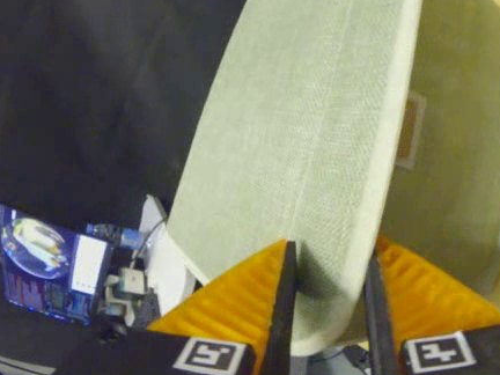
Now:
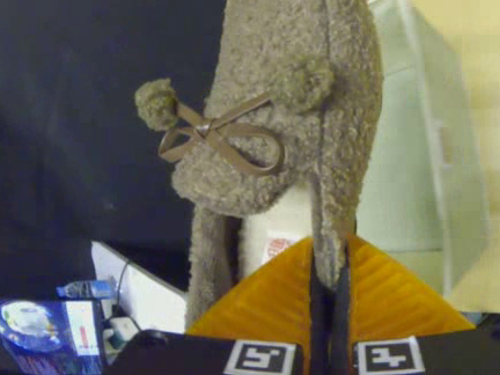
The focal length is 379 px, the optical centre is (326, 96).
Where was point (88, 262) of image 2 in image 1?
[138, 212]
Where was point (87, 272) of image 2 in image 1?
[132, 221]
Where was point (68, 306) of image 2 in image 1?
[83, 240]
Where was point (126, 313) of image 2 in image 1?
[143, 267]
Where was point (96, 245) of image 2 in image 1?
[149, 199]
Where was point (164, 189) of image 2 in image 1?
hidden
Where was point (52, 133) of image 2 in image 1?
[135, 85]
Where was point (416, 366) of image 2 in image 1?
on the gripper
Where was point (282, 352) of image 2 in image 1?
on the gripper
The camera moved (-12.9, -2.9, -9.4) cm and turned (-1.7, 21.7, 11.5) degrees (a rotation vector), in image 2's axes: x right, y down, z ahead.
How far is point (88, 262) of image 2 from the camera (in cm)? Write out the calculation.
Same point in image 1: (138, 212)
Lens distortion: too large to triangulate
Depth: about 83.5 cm
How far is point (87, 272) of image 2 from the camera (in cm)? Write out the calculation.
Same point in image 1: (132, 221)
Lens distortion: too large to triangulate
Depth: about 82.8 cm
